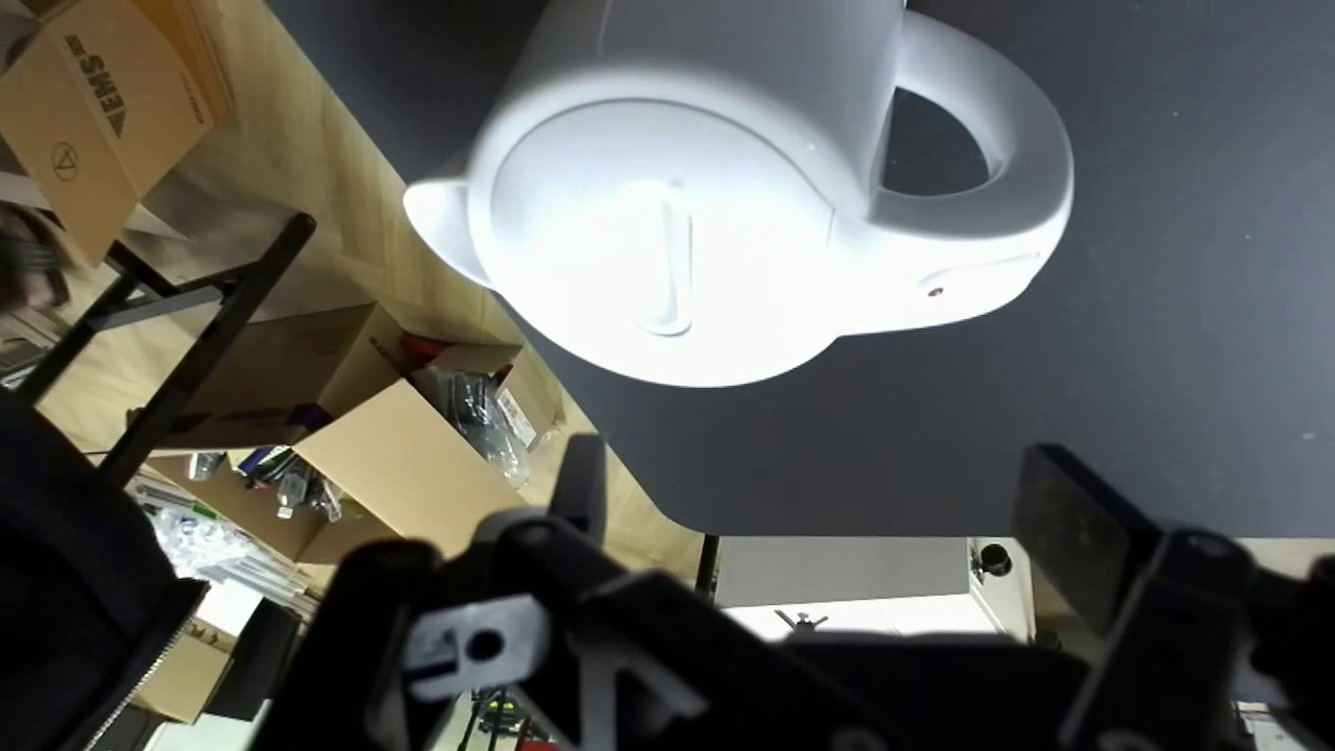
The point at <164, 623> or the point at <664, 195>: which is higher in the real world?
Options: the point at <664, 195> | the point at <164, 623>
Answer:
the point at <164, 623>
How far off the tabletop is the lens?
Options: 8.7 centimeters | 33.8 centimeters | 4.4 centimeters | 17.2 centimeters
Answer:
33.8 centimeters
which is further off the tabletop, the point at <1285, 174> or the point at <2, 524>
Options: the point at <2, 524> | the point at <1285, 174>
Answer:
the point at <2, 524>
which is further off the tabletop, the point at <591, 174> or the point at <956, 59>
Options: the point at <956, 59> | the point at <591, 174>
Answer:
the point at <591, 174>
